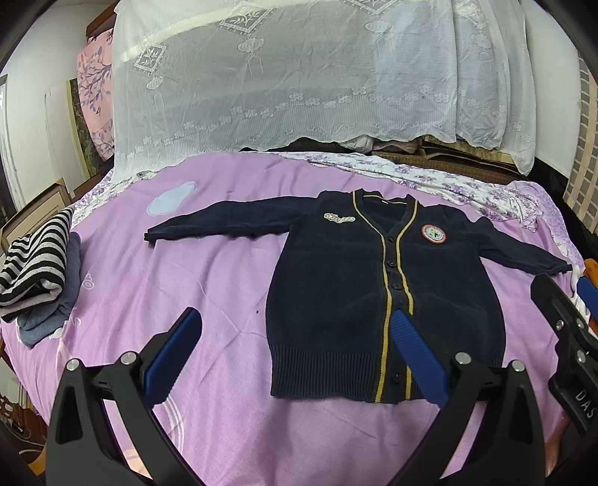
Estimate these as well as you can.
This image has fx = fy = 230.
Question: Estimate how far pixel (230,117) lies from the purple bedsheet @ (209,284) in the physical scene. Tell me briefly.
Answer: About 722 millimeters, straight-line.

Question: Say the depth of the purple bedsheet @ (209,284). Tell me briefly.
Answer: 310 millimeters, roughly.

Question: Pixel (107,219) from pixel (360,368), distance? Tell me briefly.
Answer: roughly 699 millimeters

